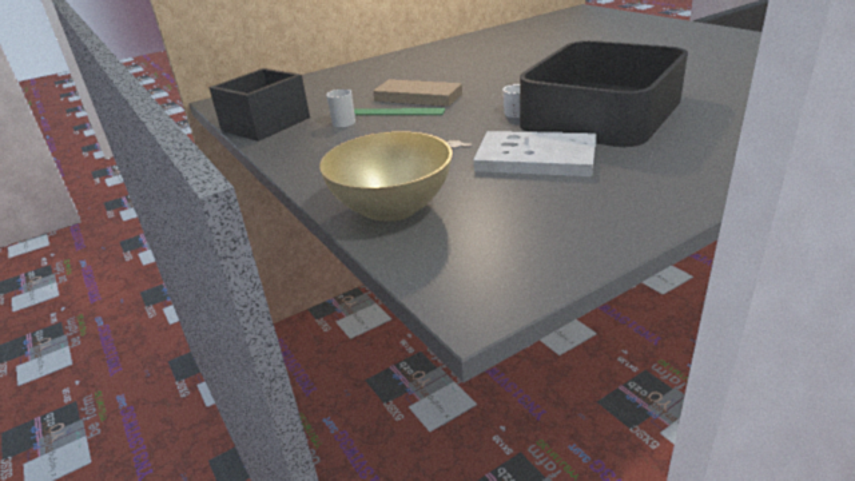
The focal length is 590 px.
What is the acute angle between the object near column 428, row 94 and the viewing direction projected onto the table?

Approximately 64 degrees

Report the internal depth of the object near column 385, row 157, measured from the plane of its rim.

Approximately 7.5 cm

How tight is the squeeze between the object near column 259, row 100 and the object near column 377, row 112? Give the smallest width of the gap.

Approximately 5.1 cm

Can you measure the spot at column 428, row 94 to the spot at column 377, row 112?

Approximately 10.6 cm

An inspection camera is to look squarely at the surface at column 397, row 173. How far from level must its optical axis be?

Approximately 42 degrees

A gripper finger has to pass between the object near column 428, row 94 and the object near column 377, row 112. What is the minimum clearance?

Approximately 2.3 cm

